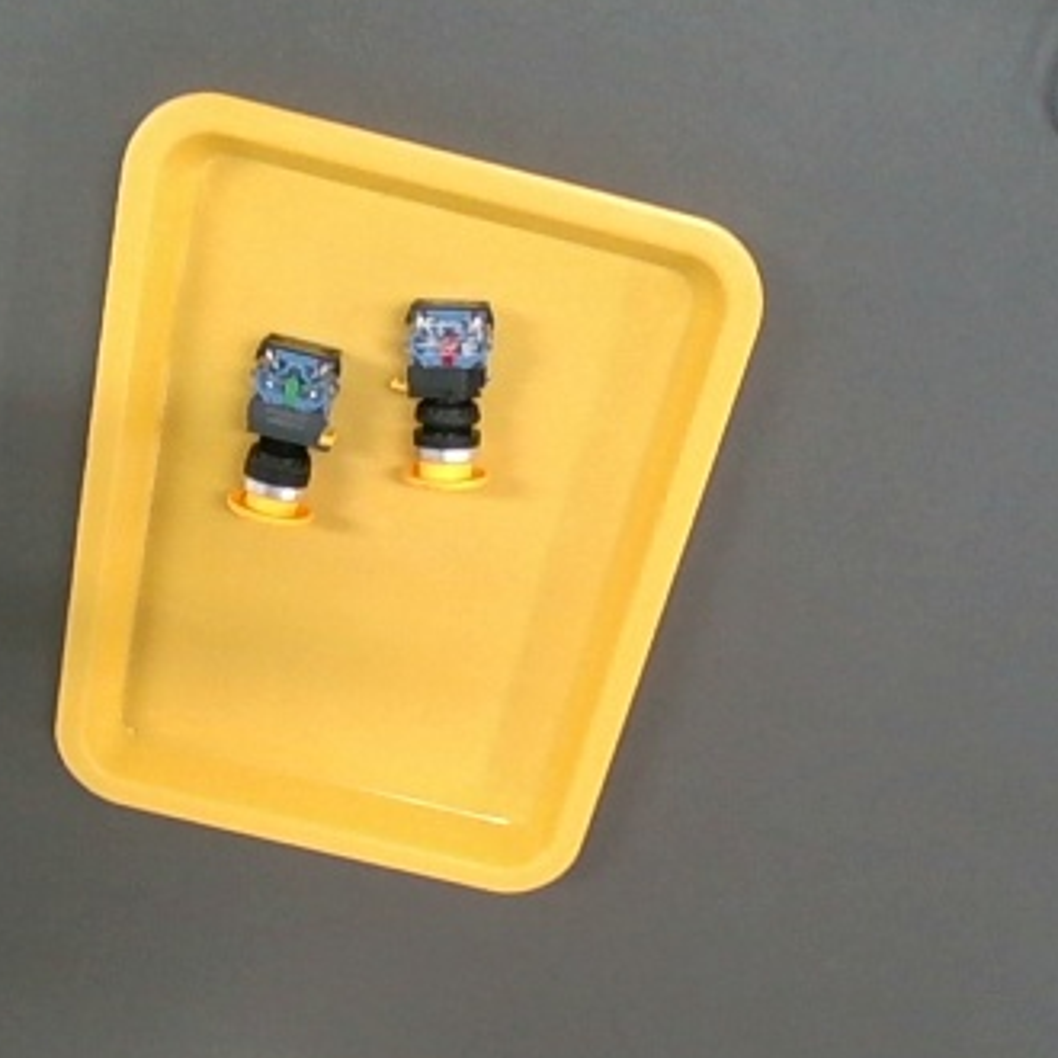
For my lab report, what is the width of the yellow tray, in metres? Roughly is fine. 0.27
